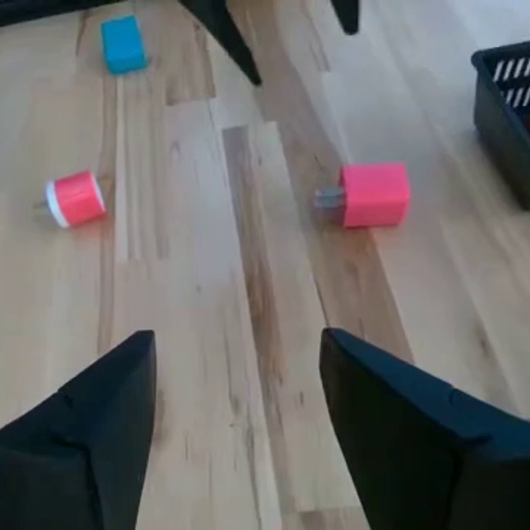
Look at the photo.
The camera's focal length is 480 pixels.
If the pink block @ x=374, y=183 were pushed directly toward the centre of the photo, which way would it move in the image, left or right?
Left

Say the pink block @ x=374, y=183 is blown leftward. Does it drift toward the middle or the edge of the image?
The middle

